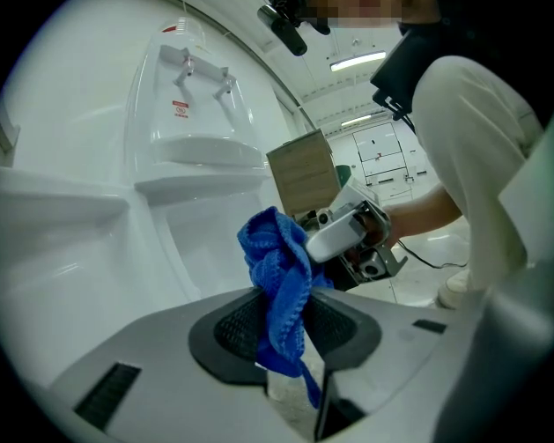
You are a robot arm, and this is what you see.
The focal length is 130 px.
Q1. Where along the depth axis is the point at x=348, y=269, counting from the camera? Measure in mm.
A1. About 161 mm

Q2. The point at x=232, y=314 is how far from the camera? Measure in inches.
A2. About 2.6 in

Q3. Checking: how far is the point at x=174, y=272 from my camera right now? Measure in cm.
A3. About 15.3 cm

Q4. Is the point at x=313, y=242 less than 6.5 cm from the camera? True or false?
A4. False

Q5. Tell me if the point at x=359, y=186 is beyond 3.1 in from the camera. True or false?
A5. True

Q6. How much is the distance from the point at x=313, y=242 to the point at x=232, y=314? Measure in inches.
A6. About 3.4 in

